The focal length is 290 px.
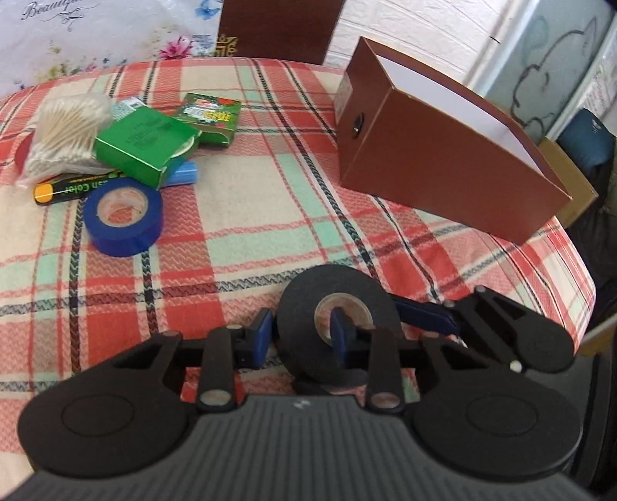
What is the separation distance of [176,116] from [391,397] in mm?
252

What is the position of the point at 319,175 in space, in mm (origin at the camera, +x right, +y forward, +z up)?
(17, 252, 65)

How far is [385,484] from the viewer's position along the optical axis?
0.036m

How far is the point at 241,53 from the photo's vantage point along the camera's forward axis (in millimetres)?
384

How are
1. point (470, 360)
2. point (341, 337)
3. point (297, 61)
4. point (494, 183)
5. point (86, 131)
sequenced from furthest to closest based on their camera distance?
1. point (297, 61)
2. point (494, 183)
3. point (86, 131)
4. point (341, 337)
5. point (470, 360)

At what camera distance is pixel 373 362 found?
0.257 ft

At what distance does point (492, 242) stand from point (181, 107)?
354 mm

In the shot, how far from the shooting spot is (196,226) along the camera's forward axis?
0.600ft

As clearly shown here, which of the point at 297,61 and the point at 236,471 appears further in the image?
the point at 297,61

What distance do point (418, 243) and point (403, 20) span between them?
52.0cm

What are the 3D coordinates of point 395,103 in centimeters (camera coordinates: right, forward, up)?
(6.8, 17.9, 10.3)

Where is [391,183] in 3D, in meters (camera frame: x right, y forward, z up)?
(0.081, 0.243, 0.058)

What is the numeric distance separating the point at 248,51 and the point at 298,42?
0.089 m

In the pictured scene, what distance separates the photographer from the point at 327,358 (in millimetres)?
136

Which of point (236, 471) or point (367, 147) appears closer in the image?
point (236, 471)

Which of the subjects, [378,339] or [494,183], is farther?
[494,183]

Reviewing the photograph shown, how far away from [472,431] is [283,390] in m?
0.107

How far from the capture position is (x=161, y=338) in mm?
88

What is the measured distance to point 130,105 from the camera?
0.670 feet

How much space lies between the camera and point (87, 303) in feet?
0.423

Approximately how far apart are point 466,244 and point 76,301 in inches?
12.92

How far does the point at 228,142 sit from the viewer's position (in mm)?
222

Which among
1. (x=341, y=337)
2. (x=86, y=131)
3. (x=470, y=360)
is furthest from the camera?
(x=86, y=131)
